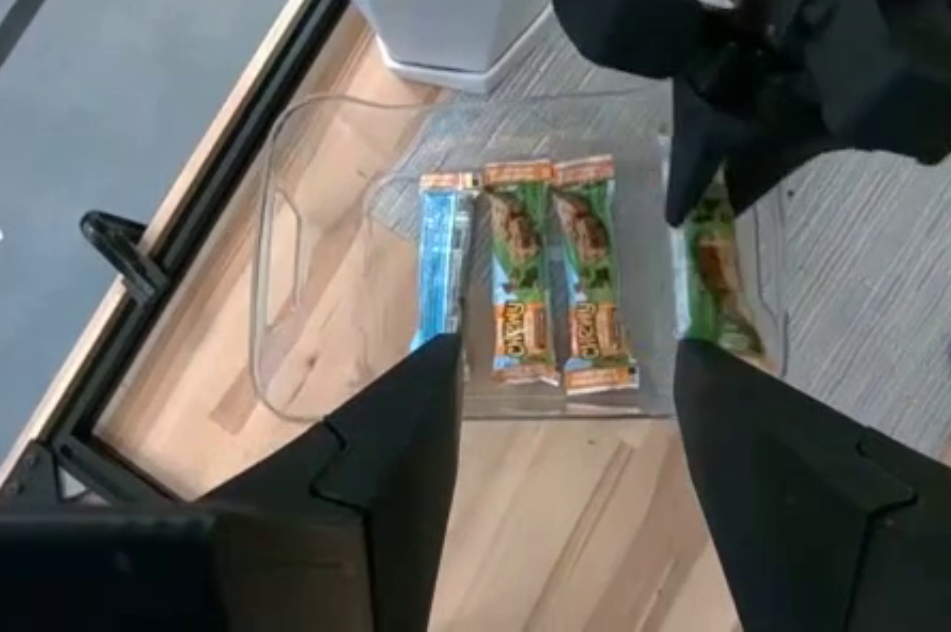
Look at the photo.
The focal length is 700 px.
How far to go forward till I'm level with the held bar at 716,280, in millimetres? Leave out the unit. 205
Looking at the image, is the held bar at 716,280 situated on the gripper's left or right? right
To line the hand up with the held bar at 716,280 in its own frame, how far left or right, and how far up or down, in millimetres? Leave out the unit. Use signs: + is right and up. (82, -67)
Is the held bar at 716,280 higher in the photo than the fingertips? yes
